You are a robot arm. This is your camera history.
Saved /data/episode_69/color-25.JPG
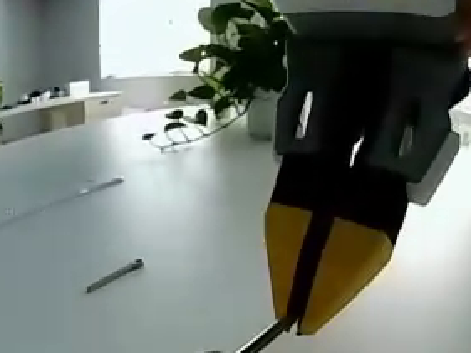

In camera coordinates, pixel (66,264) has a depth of 0.259 m.
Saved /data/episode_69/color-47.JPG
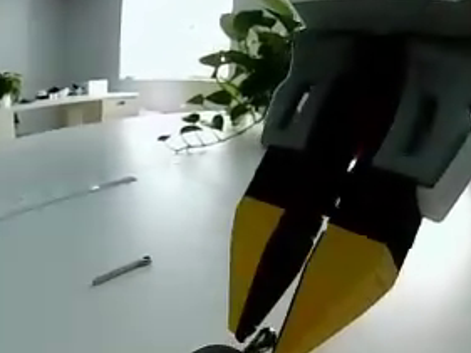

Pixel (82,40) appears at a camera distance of 4.708 m.
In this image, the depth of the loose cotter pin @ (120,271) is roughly 0.245 m.
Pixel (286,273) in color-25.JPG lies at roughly 0.130 m from the camera.
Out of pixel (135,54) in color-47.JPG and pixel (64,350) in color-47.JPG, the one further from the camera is pixel (135,54) in color-47.JPG.
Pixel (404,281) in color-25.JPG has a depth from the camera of 0.259 m.
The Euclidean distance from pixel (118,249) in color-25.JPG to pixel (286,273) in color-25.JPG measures 0.198 m.
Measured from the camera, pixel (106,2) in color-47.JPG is 4.230 m away.
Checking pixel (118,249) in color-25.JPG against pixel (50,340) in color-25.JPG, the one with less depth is pixel (50,340) in color-25.JPG.
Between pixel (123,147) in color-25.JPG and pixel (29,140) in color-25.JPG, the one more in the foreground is pixel (123,147) in color-25.JPG.
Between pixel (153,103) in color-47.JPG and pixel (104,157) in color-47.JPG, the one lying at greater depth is pixel (153,103) in color-47.JPG.
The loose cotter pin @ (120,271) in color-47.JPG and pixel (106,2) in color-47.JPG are 4.972 m apart.
